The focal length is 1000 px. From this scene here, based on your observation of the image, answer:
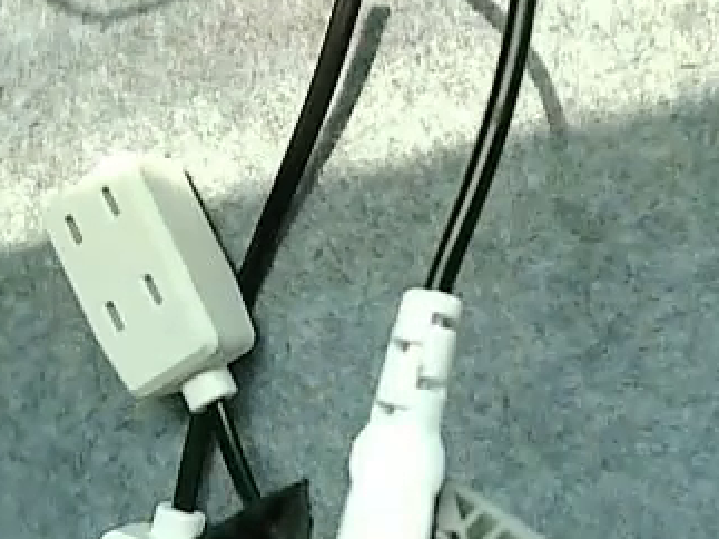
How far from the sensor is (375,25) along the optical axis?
0.220 metres

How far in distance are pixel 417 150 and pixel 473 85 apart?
0.017m

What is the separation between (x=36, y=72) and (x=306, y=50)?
0.225ft

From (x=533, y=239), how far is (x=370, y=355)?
4.2 centimetres

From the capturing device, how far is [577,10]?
0.207 m

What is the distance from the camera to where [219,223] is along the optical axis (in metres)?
0.231

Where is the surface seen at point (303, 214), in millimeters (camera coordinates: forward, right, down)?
(223, -12, -12)

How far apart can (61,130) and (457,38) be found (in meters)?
0.098

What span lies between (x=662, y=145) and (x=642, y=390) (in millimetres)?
48

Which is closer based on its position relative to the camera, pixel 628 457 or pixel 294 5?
pixel 628 457

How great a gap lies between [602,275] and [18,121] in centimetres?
14.4

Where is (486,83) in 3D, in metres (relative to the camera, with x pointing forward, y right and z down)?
(0.212, 0.026, -0.038)

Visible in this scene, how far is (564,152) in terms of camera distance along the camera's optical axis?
8.11 inches

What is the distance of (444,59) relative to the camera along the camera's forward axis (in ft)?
0.705

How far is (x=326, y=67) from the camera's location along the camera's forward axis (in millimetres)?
215

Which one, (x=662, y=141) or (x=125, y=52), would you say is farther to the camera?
(x=125, y=52)

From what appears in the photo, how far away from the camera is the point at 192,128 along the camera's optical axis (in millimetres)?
233

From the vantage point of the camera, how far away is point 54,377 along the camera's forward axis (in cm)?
24.6

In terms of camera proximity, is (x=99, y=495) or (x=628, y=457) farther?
(x=99, y=495)

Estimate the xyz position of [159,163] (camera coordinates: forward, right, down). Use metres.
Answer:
(0.225, -0.044, -0.023)

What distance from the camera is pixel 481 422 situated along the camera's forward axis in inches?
8.20
